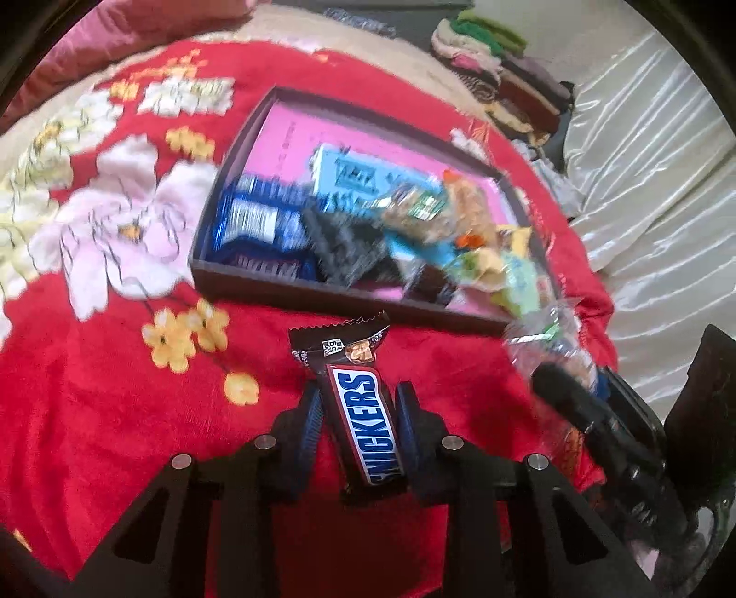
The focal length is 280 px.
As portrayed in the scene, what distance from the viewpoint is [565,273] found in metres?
0.302

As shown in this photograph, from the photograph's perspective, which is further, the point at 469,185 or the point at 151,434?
the point at 469,185

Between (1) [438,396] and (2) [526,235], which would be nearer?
(1) [438,396]

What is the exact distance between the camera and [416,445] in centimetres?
7.5

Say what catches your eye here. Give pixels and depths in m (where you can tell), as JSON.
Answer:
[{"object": "dark tray", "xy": [321, 299], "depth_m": 0.137}, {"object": "red floral bedspread", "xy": [92, 414]}]

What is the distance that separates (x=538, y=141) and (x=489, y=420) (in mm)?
1876

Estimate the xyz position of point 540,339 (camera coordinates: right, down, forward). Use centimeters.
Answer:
(8.5, 1.2, 11.6)

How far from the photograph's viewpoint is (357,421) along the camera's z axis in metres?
0.098

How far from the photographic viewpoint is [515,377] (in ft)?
0.658

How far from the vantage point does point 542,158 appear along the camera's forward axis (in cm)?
120.9

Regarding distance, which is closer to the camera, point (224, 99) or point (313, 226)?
point (313, 226)

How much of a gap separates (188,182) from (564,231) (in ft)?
1.656

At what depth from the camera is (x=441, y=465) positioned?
68 mm

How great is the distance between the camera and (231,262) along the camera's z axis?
0.134 m

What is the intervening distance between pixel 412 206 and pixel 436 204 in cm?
1.9

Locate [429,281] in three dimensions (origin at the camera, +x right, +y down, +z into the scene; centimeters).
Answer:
(4.1, -2.0, 16.9)

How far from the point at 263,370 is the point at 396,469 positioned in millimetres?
77

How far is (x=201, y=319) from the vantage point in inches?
4.59
